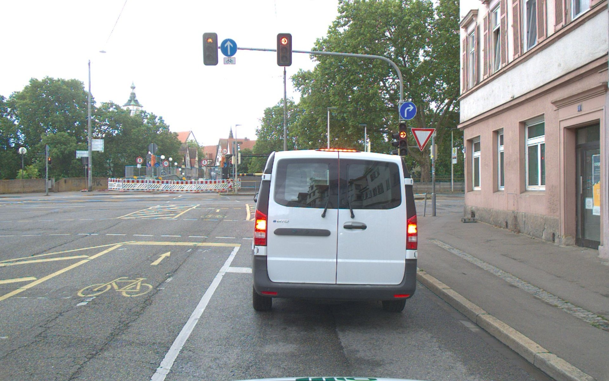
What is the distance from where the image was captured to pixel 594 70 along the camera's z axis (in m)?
10.2

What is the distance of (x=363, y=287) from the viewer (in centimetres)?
542

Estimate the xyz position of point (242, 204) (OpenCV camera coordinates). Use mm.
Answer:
(-3506, 856, 26881)

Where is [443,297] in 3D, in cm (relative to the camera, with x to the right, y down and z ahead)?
(184, 145, 705)

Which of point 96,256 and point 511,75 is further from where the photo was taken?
point 511,75

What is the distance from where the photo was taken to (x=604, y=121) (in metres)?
9.96

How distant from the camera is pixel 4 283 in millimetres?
7519

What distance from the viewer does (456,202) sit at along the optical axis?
94.4 ft

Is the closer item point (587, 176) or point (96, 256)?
point (96, 256)

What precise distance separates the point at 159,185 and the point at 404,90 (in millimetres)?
25724

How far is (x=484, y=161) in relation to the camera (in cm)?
1721

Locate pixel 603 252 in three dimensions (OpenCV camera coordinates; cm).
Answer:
(571, 121, 993)

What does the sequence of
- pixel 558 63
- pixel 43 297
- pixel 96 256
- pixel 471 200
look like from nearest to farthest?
1. pixel 43 297
2. pixel 96 256
3. pixel 558 63
4. pixel 471 200

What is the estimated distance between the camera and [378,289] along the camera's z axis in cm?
536

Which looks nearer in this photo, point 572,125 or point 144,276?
point 144,276

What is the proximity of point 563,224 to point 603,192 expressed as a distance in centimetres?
171

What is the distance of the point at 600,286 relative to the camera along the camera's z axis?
753 cm

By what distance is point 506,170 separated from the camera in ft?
49.8

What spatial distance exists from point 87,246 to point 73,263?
1.94 metres

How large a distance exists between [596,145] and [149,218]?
1396cm

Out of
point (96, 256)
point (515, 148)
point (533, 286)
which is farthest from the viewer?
point (515, 148)

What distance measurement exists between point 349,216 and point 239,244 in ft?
22.7

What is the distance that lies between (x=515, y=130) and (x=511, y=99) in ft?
2.88
